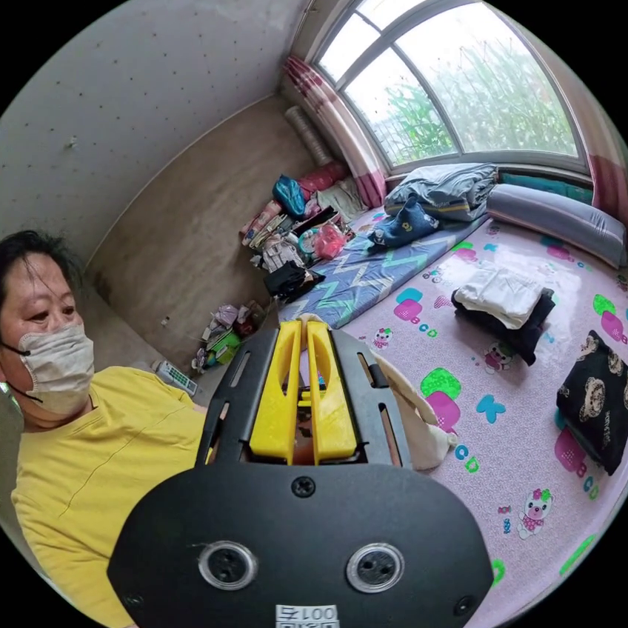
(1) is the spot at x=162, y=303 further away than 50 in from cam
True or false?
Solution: true
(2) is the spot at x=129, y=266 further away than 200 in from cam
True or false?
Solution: false
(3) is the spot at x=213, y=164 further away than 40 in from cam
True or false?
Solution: true
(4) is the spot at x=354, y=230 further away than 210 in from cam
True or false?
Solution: false
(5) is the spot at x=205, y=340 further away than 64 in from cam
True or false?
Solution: true
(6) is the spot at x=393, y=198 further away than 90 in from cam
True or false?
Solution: false
